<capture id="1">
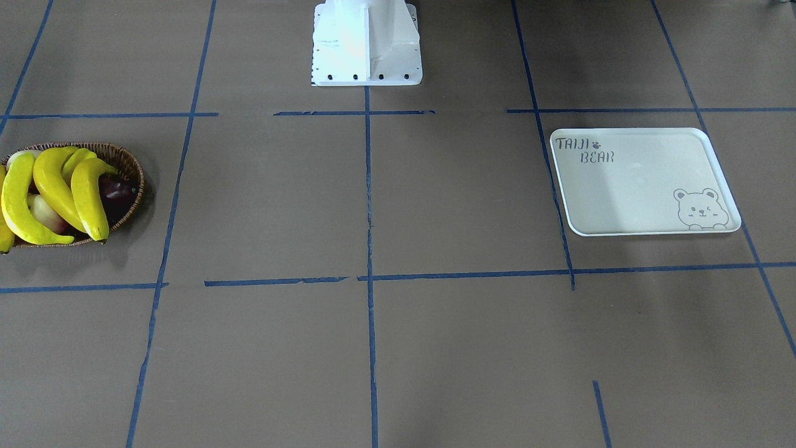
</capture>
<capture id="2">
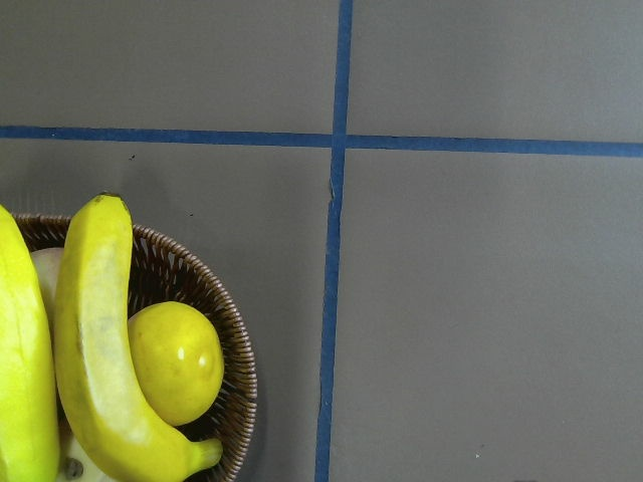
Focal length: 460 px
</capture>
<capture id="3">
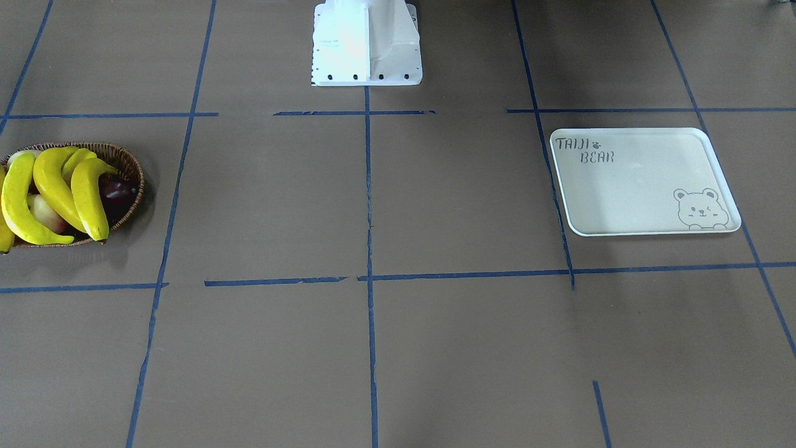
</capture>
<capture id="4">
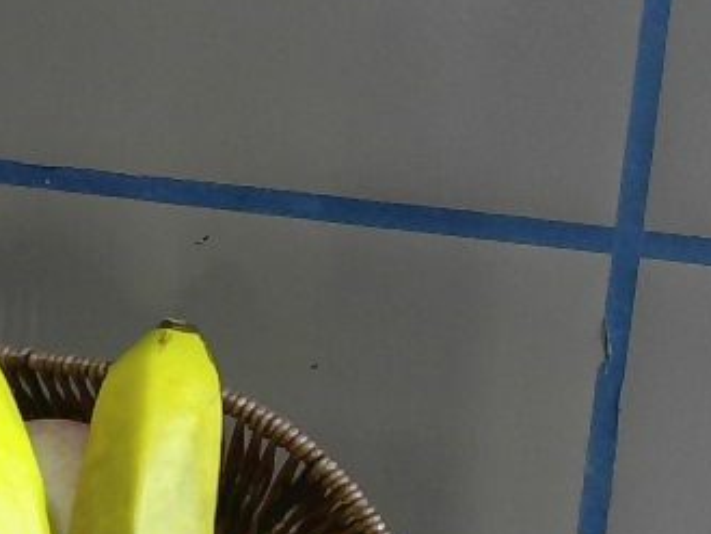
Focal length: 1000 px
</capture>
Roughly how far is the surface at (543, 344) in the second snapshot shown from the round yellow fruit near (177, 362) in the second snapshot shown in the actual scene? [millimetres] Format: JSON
{"value_mm": 255}

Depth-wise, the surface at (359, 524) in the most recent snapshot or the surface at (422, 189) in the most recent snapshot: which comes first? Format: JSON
{"value": "surface at (359, 524) in the most recent snapshot"}

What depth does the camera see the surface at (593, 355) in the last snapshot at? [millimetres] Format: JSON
{"value_mm": 362}

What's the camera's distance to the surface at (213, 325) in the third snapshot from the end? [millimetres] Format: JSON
{"value_mm": 316}

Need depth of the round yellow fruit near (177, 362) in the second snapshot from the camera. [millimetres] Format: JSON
{"value_mm": 276}

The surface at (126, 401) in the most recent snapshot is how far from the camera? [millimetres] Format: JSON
{"value_mm": 300}

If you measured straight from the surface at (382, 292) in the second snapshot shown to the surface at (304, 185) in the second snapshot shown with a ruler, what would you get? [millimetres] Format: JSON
{"value_mm": 100}

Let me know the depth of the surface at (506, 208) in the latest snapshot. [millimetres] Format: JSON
{"value_mm": 373}

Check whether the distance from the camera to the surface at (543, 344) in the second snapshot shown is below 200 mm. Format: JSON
{"value": false}

